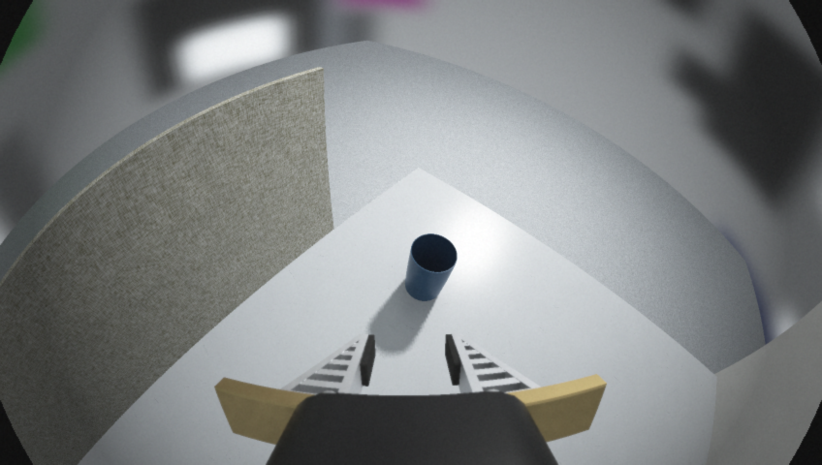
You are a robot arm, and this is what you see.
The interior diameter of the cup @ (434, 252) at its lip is 6 centimeters.
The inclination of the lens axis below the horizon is 49 deg.
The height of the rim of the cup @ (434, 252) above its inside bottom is 8 centimeters.
